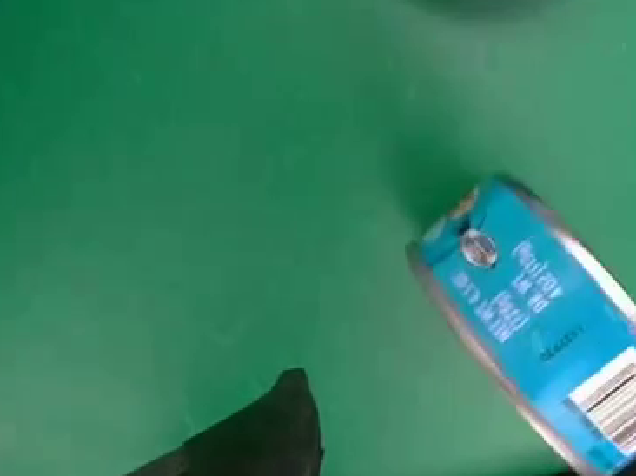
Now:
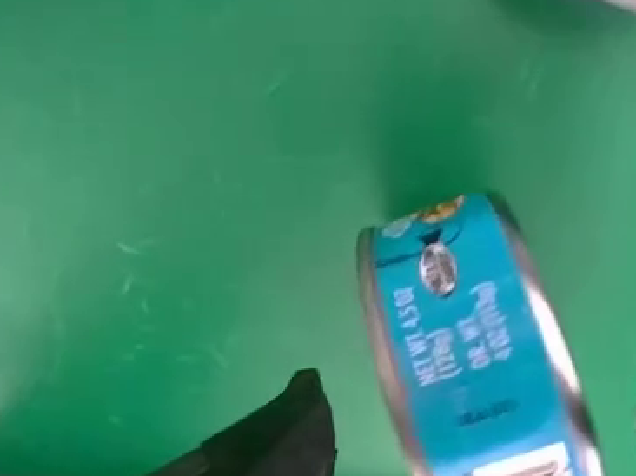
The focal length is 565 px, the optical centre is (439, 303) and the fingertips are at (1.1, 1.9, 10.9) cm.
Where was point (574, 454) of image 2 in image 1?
out of view
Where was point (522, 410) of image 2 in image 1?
[588, 331]
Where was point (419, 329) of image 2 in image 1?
[483, 299]
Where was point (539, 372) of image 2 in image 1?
[590, 295]
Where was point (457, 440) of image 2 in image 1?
[546, 373]
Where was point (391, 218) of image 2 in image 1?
[425, 226]
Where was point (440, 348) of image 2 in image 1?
[505, 307]
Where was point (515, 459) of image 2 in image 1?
[599, 373]
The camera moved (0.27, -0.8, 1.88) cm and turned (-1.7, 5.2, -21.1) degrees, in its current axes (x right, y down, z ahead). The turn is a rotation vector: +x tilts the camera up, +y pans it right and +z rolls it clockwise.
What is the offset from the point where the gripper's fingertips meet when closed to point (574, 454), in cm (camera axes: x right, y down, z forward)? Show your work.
Same point in image 1: out of view, so can't triangulate
Estimated depth: about 10.0 cm
Right of the camera = (x - centre x) * depth / focal length = (574 - 439) * 10.0 / 565 = 2.4 cm
Down from the camera = (y - centre y) * depth / focal length = (454 - 303) * 10.0 / 565 = 2.7 cm
From the fingertips = (right, down, depth) - fingertips = (2.4, 2.7, 10.0) - (1.1, 1.9, 10.9) = (1.3, 0.8, -0.9) cm
If I closed now, would that point be between the fingertips? yes
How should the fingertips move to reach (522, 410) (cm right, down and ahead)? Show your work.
Same point in image 1: (588, 331)
Lens distortion: small
With the camera's turn undone = (588, 331) rotated by (1.7, -5.2, 21.1) degrees = (519, 356)
Parallax in y = 356 - 410 = -54 px
Pixels from centre = 356 - 303 = 53 px
Depth = (focal length * move down - pixels from centre * move ahead) / parallax = (565 * (-0.8) - 53 * 1.88) / (-54) = (-452 - 99.64) / (-54) = -551.64 / (-54) = 10.2 cm
Right of the camera = (x - centre x) * depth / focal length = (522 - 439) * 10.2 / 565 = 1.5 cm
Down from the camera = (y - centre y) * depth / focal length = (410 - 303) * 10.2 / 565 = 1.9 cm
From the fingertips = (right, down, depth) - fingertips = (1.5, 1.9, 10.2) - (1.1, 1.9, 10.9) = (0.4, 0.0, -0.7) cm
If I closed now, would that point be between the fingertips? yes
